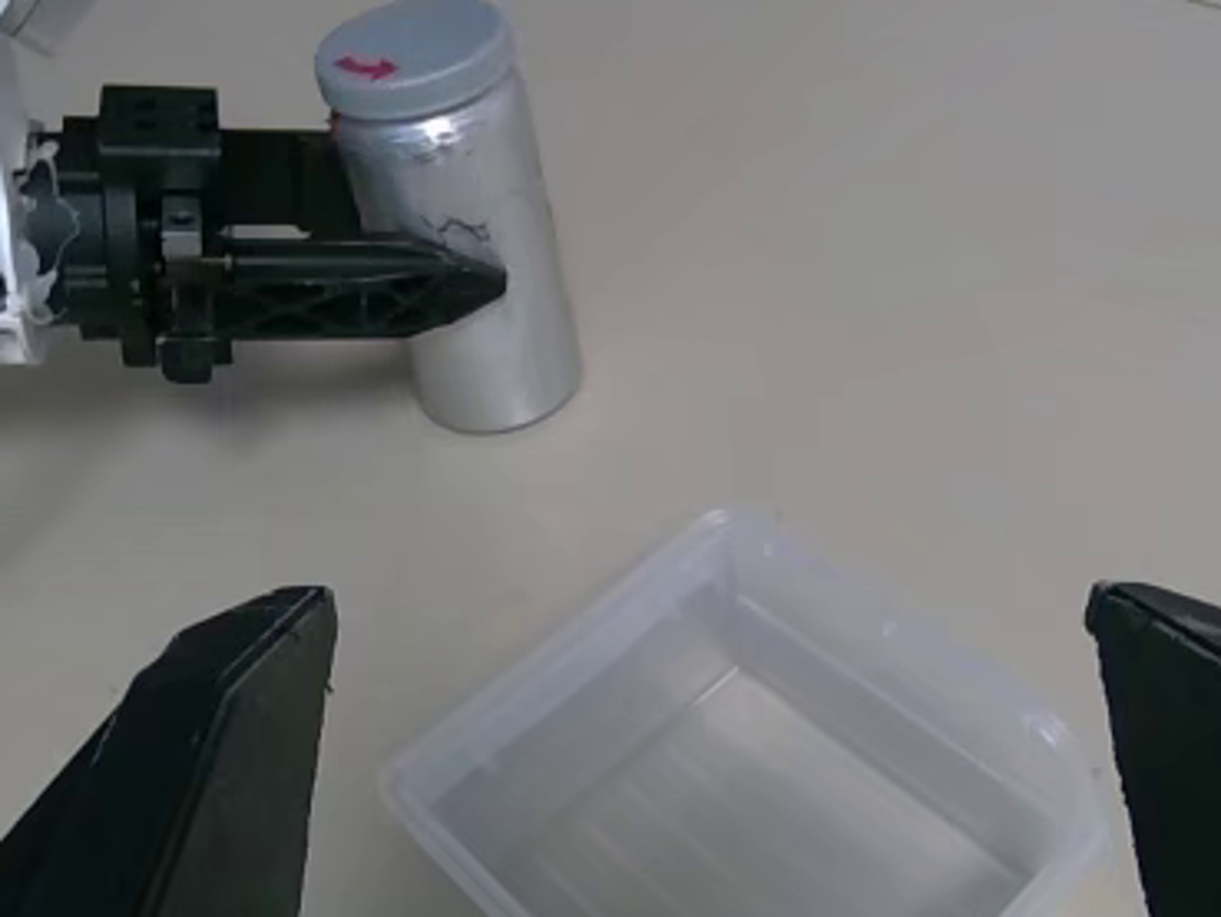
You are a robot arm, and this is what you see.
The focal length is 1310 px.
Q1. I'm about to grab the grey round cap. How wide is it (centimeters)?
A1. The grey round cap: about 5.0 centimetres.

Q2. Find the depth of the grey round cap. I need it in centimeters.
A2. Around 32.5 centimetres.

